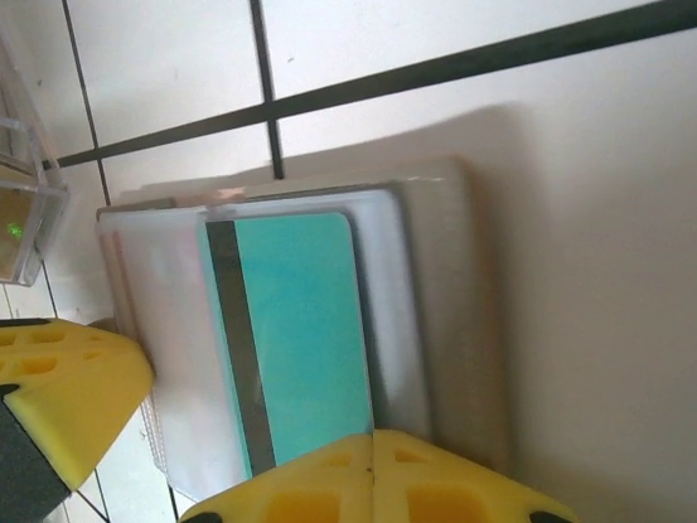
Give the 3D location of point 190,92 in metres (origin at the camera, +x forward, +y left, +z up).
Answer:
(0.130, 0.040, 0.043)

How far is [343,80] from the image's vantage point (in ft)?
0.308

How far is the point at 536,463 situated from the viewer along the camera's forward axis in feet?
0.270

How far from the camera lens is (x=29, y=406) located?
0.128 m

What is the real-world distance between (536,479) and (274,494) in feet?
0.148

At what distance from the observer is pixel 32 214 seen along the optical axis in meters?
0.220

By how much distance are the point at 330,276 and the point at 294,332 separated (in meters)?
0.018

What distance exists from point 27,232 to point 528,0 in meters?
0.238

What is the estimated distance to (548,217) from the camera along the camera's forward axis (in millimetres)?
72

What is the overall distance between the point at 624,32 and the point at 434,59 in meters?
0.028

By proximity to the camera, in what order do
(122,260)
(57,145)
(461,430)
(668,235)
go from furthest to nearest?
1. (57,145)
2. (122,260)
3. (461,430)
4. (668,235)

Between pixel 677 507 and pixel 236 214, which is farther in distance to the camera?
pixel 236 214

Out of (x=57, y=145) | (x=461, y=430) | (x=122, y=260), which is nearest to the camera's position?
(x=461, y=430)

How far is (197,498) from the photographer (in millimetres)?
165

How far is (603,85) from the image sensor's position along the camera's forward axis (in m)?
0.064

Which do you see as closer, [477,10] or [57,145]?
[477,10]

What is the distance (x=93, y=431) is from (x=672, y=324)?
0.146 m

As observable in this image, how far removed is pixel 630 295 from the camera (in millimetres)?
67

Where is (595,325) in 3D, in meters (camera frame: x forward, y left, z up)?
(0.071, -0.036, -0.009)

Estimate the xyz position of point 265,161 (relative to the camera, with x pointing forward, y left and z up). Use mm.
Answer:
(115, 19, 23)

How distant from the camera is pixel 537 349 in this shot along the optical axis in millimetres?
78

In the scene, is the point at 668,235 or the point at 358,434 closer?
the point at 668,235
